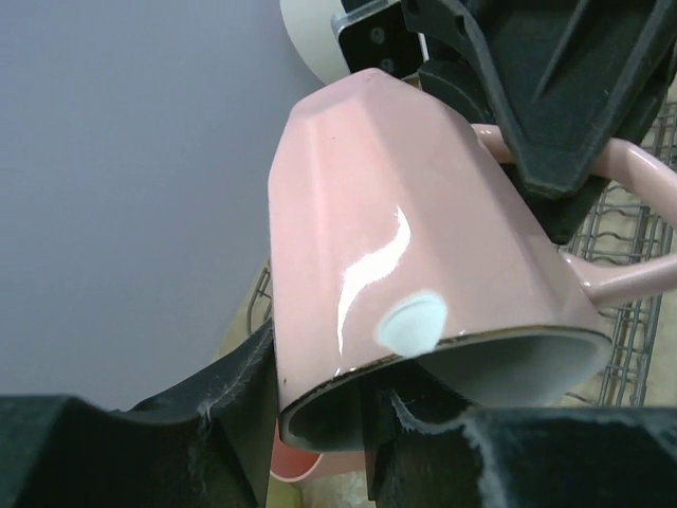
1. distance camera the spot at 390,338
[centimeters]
8.4
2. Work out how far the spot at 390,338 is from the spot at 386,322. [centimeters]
0.3
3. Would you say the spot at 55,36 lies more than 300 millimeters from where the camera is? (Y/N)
Y.
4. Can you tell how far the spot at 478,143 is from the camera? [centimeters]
12.2
